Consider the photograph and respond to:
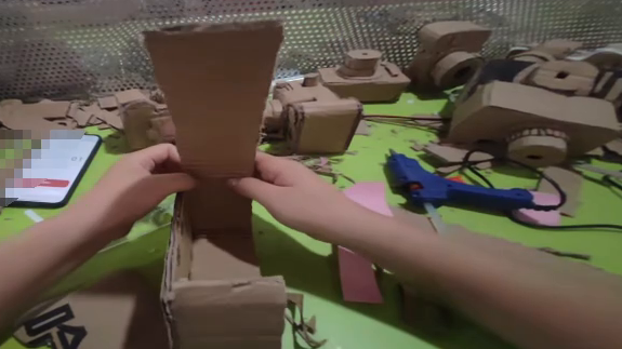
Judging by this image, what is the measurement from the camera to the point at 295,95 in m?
0.458

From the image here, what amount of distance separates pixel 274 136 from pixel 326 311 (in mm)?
302

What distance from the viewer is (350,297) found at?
29.9cm

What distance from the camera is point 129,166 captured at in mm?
234

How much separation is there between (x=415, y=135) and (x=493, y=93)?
10.2cm

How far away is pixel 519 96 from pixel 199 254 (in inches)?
17.04

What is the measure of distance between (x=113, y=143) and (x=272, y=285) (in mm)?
373

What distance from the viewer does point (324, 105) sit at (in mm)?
404

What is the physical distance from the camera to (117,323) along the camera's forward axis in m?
0.223

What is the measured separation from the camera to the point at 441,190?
0.412 metres

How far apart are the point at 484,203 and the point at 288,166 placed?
0.235 metres

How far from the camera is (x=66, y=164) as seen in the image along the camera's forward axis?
13.73 inches

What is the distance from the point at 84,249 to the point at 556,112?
1.726 ft

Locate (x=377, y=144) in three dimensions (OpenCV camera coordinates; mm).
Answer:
(80, -54, 521)

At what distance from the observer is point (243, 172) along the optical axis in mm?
273

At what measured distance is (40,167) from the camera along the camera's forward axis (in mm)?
334

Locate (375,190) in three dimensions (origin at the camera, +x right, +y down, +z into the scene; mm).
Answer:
(62, 23, 410)

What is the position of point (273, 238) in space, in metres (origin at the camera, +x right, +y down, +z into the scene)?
(-0.036, 0.082, 0.336)
